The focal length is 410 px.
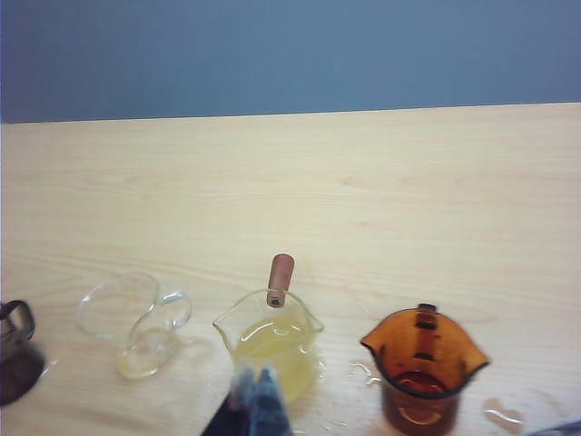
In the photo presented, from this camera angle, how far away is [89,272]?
1.405ft

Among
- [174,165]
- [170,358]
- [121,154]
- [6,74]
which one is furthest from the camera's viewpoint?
[6,74]

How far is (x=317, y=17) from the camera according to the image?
558 mm

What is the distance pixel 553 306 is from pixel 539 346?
0.042m

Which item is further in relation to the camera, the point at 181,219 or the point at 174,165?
the point at 174,165

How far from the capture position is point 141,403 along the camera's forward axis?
0.303 metres

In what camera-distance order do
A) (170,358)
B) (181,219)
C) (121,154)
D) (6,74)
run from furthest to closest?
(6,74)
(121,154)
(181,219)
(170,358)

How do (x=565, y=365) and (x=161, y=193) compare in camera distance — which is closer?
(x=565, y=365)

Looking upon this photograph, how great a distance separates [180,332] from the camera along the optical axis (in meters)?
0.350

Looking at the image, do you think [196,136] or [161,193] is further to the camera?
[196,136]

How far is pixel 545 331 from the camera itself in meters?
0.306

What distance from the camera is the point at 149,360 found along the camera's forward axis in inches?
13.06

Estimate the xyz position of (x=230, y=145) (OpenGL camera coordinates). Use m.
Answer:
(-0.098, 0.106, -0.616)

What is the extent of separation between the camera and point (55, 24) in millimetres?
648

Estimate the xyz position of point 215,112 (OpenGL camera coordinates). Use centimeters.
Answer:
(-13.4, 17.5, -69.3)

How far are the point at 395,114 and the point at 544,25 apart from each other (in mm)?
209

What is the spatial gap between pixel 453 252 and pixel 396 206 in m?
0.086

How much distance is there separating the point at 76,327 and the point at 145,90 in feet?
1.479

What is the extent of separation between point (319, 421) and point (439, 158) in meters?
0.353

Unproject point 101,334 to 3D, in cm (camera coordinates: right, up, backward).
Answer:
(-16.9, -10.2, -36.1)

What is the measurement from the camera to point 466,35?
1.756 feet

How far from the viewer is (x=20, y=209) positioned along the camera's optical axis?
54.9 cm

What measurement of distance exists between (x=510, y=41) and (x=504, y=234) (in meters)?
0.288
